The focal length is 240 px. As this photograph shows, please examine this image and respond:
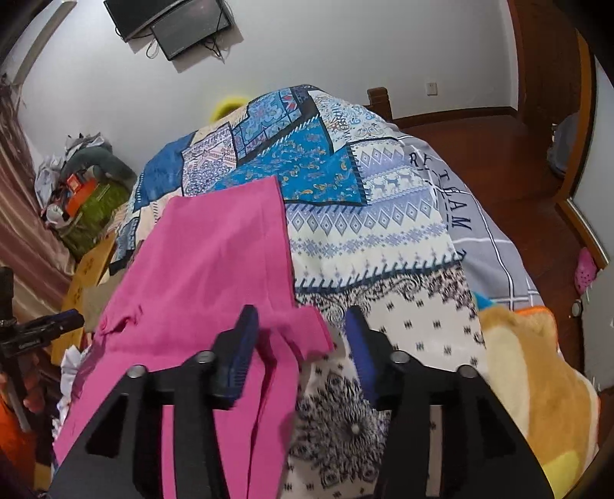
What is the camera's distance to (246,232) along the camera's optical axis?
26.7 cm

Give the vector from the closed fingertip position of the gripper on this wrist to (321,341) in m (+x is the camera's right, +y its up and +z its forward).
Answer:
(0.016, -0.031, 0.046)

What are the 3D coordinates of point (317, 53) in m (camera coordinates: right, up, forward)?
(0.095, 1.105, 0.952)

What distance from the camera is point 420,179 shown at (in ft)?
0.877

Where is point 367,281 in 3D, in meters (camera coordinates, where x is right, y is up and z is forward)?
(0.065, -0.026, 0.223)

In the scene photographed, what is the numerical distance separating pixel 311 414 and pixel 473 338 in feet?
0.443

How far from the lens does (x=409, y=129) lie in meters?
1.301

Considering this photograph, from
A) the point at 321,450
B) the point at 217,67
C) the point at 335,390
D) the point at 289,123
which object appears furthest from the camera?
the point at 217,67

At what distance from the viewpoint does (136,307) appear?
8.31 inches

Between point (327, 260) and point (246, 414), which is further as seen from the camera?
point (327, 260)

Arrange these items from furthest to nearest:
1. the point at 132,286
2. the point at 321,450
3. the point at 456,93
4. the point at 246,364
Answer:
the point at 456,93
the point at 132,286
the point at 321,450
the point at 246,364

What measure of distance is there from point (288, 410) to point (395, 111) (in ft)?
5.364

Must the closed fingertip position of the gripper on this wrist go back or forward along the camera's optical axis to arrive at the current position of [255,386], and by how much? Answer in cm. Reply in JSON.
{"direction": "forward", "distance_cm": 2.7}

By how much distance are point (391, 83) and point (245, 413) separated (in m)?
1.614

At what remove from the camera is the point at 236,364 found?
7.9 cm

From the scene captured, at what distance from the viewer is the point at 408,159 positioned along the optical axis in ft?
0.972

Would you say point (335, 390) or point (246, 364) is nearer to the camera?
point (246, 364)

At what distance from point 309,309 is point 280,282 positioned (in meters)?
0.060

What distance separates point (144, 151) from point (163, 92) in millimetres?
448

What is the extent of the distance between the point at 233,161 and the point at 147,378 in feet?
1.836

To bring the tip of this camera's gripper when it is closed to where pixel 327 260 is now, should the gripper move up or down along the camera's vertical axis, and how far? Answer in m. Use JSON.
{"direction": "up", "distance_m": 0.030}

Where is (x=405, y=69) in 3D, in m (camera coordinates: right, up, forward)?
(0.642, 1.127, 1.008)

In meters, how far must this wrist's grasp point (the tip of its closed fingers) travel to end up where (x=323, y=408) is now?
0.087

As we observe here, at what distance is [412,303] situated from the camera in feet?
0.603

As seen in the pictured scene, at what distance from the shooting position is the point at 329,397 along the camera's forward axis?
16.3 cm

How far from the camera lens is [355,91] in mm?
1147

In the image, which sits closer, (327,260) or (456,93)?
(327,260)
